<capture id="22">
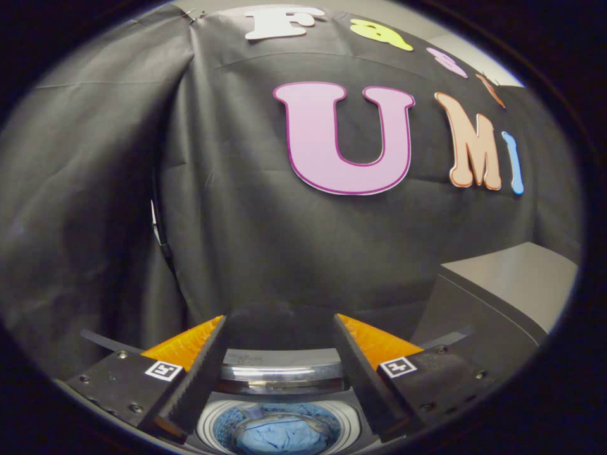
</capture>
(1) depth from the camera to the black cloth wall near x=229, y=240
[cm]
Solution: 41.0 centimeters
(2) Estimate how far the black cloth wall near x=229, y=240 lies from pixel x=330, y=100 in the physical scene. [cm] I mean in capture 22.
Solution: 40.2 centimeters
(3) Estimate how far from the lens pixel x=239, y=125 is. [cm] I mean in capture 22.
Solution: 36.9 centimeters
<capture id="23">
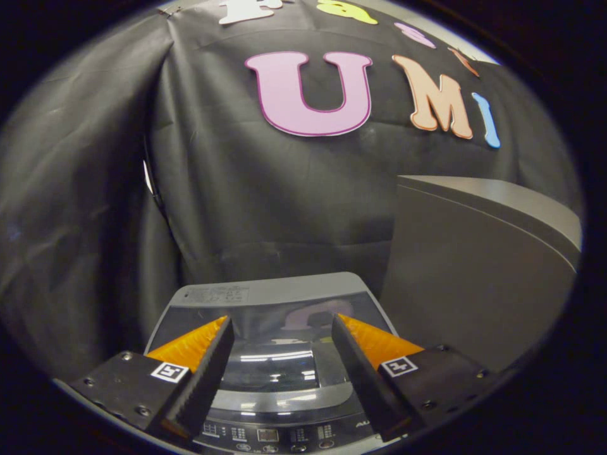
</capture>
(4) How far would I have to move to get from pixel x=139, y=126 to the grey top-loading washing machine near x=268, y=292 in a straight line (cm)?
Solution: 48.4 centimeters
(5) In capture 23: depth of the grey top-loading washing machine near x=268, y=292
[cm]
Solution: 32.3 centimeters
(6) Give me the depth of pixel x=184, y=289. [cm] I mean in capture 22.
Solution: 38.4 centimeters
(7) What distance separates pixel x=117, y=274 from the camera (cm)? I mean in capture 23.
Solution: 23.7 centimeters
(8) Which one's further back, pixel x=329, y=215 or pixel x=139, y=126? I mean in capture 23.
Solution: pixel x=329, y=215
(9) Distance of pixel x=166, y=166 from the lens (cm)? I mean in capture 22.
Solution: 33.5 centimeters
